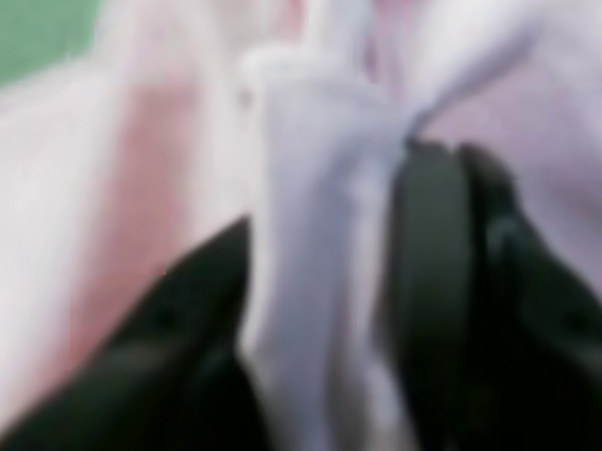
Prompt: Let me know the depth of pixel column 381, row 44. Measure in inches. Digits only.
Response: 5.0

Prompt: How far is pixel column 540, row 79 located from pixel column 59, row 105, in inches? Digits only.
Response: 4.3

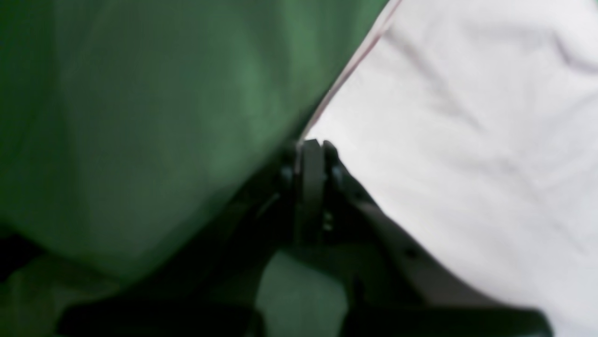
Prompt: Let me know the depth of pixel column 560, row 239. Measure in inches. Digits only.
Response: 9.5

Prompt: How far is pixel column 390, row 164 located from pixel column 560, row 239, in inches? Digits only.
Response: 7.9

